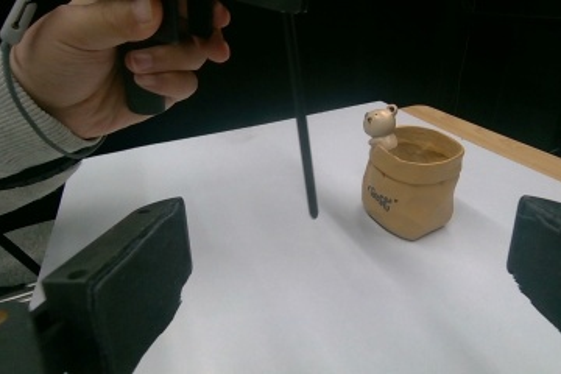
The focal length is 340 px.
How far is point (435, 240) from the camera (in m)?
0.296
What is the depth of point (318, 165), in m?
0.418
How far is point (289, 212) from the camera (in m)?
0.336
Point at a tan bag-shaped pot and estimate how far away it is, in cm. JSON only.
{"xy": [413, 172], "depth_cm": 26.0}
